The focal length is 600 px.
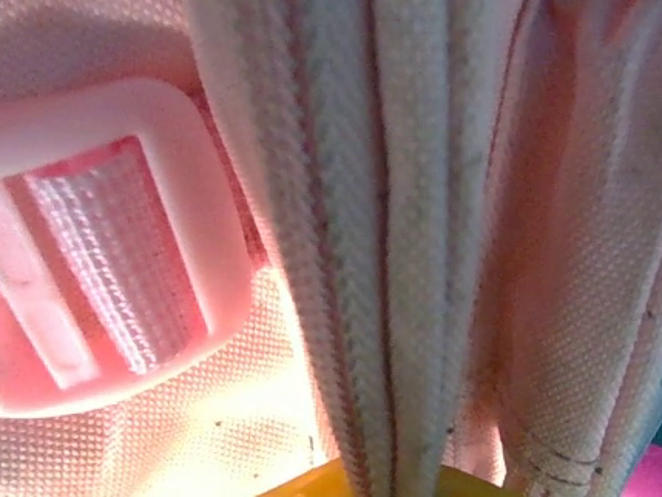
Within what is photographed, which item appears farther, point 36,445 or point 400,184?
point 36,445

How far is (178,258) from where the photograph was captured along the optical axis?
9.2 centimetres

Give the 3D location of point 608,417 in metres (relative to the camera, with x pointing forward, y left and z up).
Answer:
(0.088, -0.043, -0.026)

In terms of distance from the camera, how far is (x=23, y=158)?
0.075 m

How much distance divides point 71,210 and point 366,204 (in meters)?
0.040

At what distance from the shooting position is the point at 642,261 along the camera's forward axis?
3.08 inches

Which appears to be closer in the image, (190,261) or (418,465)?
(418,465)

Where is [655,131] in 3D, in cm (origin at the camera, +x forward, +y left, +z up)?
(7.6, -4.3, 1.5)

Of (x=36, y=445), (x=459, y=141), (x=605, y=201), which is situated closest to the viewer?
(x=459, y=141)

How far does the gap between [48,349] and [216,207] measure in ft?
0.105

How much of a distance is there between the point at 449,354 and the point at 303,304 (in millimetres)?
17

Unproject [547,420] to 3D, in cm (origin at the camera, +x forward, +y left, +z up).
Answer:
(9.3, -3.5, -2.8)

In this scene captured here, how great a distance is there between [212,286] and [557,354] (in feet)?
0.181

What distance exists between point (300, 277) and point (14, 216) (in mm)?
40

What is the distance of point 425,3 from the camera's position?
5.4cm

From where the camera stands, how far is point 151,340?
0.093 metres

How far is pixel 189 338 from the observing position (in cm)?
9.7

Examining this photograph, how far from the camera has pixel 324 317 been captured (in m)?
0.065

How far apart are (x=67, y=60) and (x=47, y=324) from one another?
3.6 cm

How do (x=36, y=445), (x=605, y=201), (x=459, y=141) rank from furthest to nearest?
(x=36, y=445) > (x=605, y=201) > (x=459, y=141)

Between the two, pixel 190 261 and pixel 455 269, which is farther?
pixel 190 261

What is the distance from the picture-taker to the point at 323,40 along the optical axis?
5.6 centimetres

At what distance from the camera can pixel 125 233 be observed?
0.084 metres
